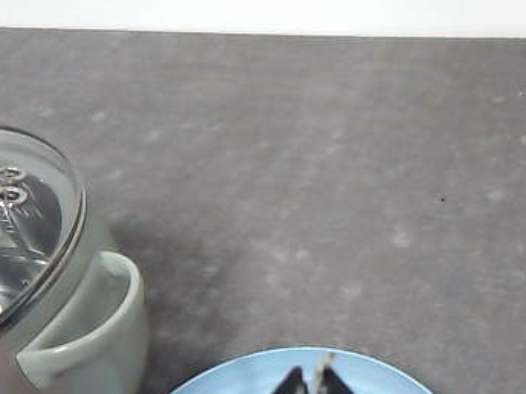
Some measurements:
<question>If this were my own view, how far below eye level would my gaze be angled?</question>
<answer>36°</answer>
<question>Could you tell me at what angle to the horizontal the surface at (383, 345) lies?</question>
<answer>0°</answer>
